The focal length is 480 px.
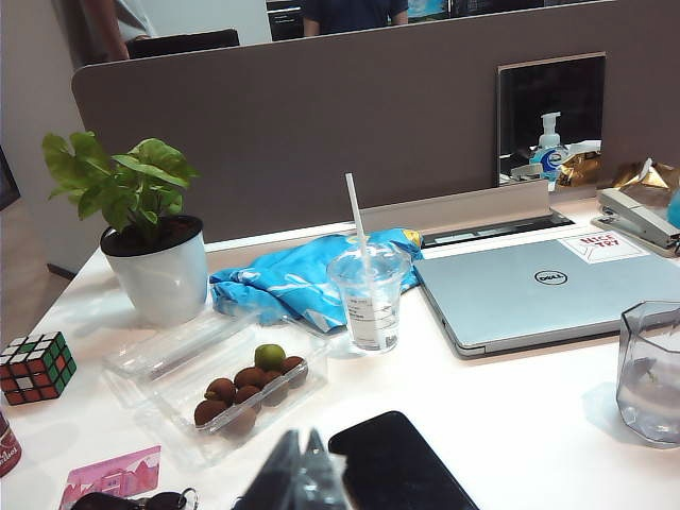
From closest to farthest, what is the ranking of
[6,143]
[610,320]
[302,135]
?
[610,320] < [302,135] < [6,143]

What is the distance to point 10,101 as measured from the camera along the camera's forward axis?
6.732 feet

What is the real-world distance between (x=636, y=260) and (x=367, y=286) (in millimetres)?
406

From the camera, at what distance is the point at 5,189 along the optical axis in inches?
177.05

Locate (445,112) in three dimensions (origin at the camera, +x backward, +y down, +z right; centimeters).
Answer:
(-86.9, -25.9, 17.4)

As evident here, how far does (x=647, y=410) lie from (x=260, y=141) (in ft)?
2.25

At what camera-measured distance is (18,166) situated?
2221 mm

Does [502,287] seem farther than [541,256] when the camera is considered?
No

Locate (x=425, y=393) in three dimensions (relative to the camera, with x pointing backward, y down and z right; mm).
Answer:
(-510, 145, 81)

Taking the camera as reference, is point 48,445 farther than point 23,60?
No

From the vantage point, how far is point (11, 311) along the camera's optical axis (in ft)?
7.95

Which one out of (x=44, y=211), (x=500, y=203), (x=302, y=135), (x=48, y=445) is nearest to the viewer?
(x=48, y=445)

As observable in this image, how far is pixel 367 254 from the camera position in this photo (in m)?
0.57

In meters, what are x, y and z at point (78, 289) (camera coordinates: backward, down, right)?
(-0.839, 0.058, -0.469)

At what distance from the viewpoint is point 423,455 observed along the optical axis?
0.43m

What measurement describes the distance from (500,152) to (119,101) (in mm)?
673

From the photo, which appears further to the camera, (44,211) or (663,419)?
(44,211)

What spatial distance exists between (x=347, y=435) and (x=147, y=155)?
434 millimetres

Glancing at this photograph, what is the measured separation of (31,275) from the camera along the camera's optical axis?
2.82m

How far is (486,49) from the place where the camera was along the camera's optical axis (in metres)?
0.83

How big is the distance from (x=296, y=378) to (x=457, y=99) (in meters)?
0.60

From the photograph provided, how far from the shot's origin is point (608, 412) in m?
0.46

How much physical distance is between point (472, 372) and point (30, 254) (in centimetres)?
342.5
